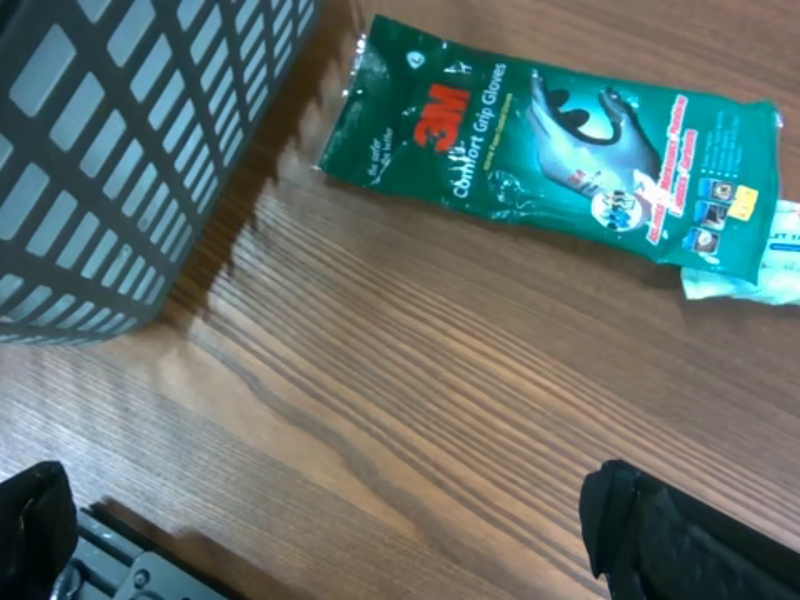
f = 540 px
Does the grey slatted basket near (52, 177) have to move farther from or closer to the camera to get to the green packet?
farther
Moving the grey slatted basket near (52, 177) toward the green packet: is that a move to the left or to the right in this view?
right
